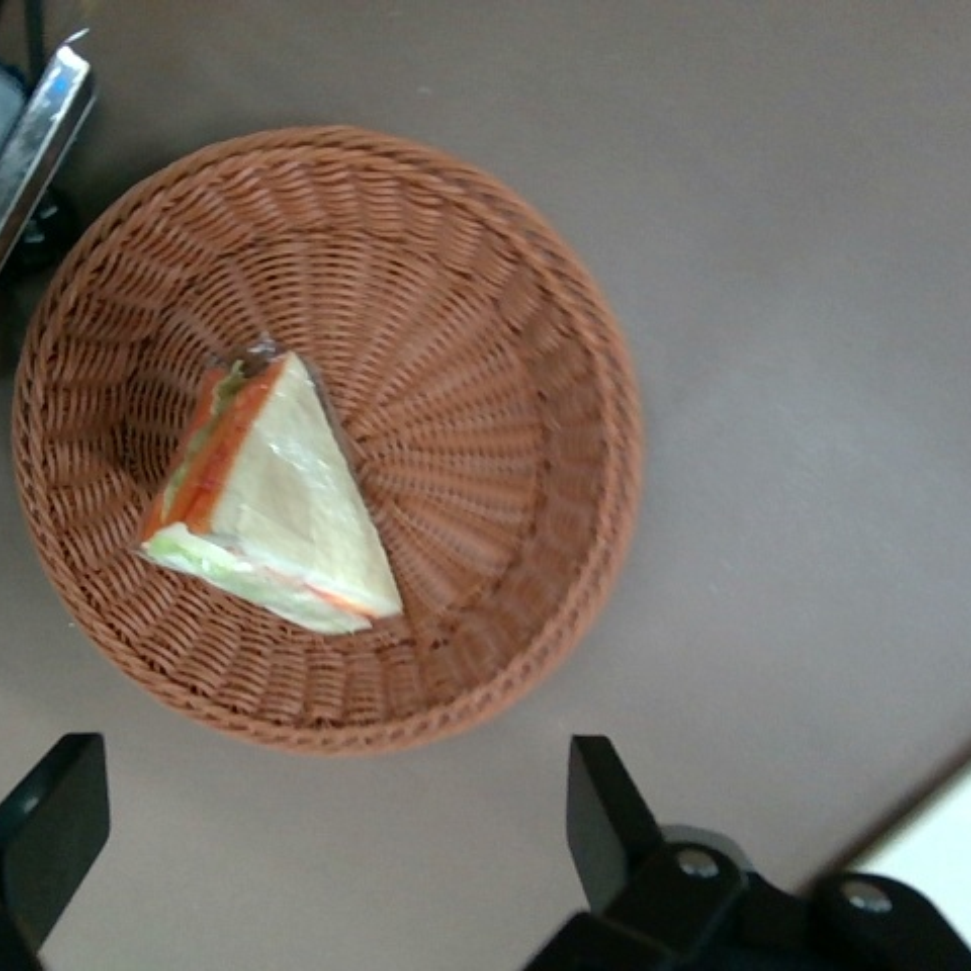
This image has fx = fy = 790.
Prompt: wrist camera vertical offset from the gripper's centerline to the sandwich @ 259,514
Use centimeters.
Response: Offset is 2.1 cm up.

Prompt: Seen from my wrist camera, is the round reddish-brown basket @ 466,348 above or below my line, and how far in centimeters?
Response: 8.6 cm up relative to the gripper axis.

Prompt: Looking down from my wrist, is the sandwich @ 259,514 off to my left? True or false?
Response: True.

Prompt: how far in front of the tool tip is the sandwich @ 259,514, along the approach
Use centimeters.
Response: I'd say 14.9 cm.

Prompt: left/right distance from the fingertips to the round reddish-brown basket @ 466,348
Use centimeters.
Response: Maybe 4.5 cm to the right.

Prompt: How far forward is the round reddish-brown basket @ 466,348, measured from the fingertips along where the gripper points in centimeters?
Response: Approximately 23.4 cm.

